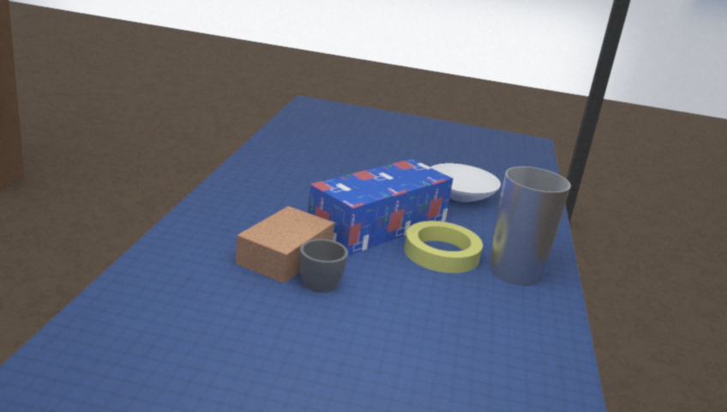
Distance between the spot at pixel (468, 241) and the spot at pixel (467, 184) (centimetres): 24
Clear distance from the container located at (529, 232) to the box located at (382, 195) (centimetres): 12
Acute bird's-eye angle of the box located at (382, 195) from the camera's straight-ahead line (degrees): 43
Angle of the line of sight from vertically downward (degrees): 65
